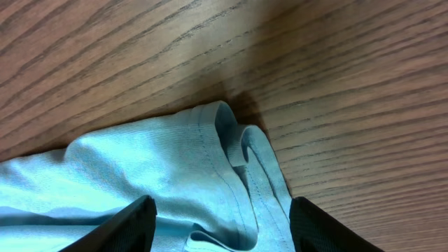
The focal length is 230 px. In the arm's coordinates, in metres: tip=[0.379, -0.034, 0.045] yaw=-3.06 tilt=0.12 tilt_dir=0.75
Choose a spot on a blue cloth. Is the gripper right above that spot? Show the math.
Blue cloth: pixel (187, 157)
Going straight down, the gripper lands at: (226, 166)
Offset right in the image: about -0.022 m
Offset up in the image: about 0.003 m
Image right, in the arm's axes = (cos(yaw), sin(yaw)) = (cos(-3.06), sin(-3.06)) = (-0.997, -0.082)
Image up, in the arm's axes = (-sin(yaw), cos(yaw)) = (0.082, -0.997)
Move = offset right * image right + offset up * image up = -0.022 * (-0.997, -0.082) + 0.003 * (0.082, -0.997) = (0.022, -0.001) m
Goal = tip + move = (0.379, -0.034) + (0.022, -0.001) = (0.401, -0.035) m
Length of the move = sqrt(0.022^2 + (-0.001)^2) = 0.022 m
Lined up (within 0.02 m)? 0.022 >= 0.02, so no
